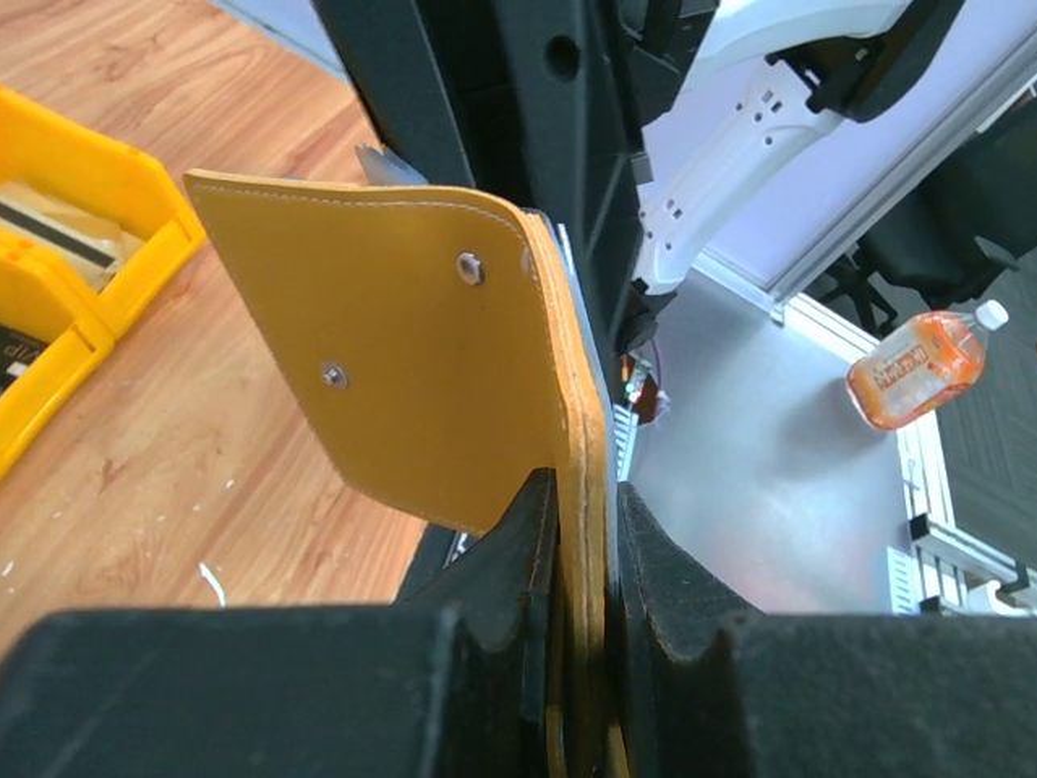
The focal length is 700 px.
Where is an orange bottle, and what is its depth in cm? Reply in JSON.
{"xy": [922, 365], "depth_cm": 82.9}
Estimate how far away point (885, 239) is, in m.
2.217
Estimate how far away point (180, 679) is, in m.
0.032
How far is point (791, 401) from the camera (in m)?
0.861
